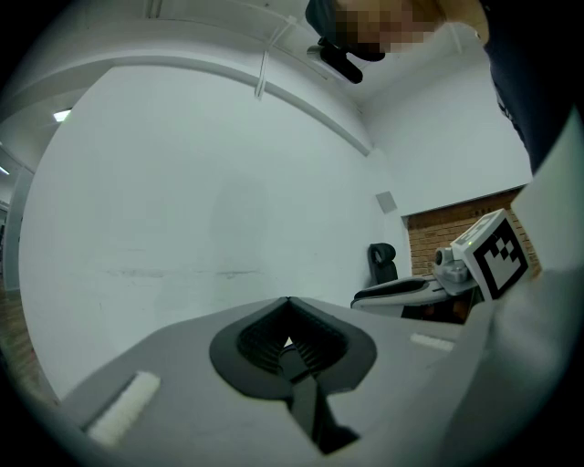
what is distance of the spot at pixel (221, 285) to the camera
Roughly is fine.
The spot at pixel (221, 285) sits about 40 centimeters away.

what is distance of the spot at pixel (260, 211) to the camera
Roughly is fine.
The spot at pixel (260, 211) sits about 52 centimeters away.

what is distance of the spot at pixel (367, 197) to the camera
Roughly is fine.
The spot at pixel (367, 197) sits about 108 centimeters away.

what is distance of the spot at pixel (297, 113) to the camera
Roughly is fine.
The spot at pixel (297, 113) sits about 75 centimeters away.

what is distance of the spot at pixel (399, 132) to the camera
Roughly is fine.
The spot at pixel (399, 132) sits about 112 centimeters away.

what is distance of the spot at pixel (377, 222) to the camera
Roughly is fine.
The spot at pixel (377, 222) sits about 112 centimeters away.

